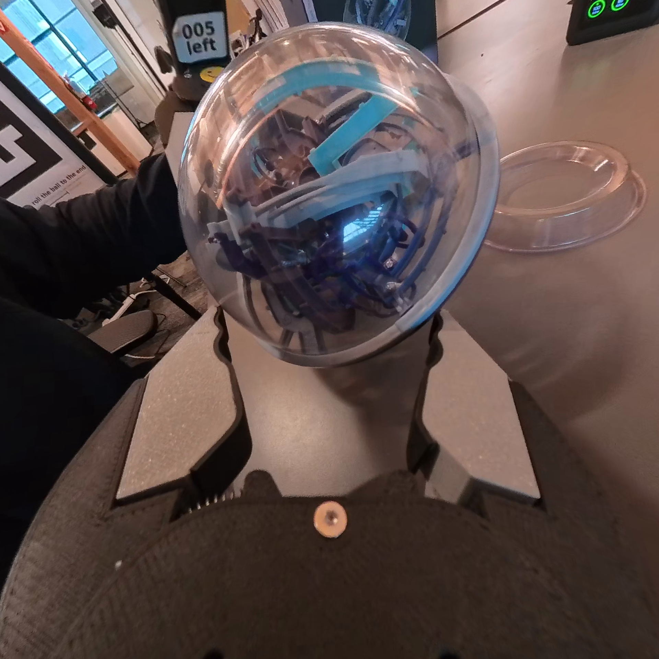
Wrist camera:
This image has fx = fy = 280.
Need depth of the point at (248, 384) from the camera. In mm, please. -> ~225 mm.
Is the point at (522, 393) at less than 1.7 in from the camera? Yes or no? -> No.
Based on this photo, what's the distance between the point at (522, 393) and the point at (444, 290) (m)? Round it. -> ~0.04 m.
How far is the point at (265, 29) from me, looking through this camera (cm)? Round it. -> ~114 cm.
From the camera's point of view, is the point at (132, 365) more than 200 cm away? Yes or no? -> No.
